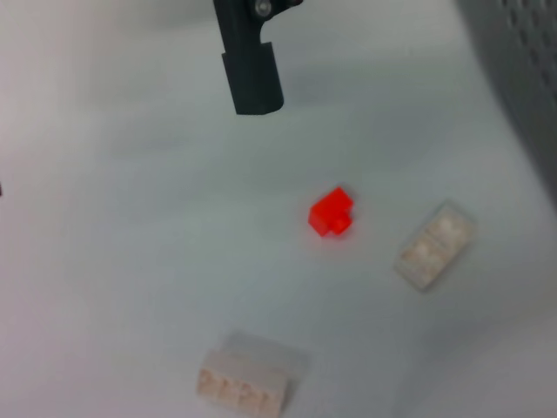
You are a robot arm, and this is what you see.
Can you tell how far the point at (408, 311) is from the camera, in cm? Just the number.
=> 21.2
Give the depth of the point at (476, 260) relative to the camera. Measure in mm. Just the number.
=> 219
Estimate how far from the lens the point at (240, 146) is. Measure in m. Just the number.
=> 0.237
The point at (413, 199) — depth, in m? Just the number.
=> 0.229
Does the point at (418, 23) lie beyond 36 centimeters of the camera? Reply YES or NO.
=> NO.
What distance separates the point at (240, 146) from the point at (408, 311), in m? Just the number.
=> 0.101
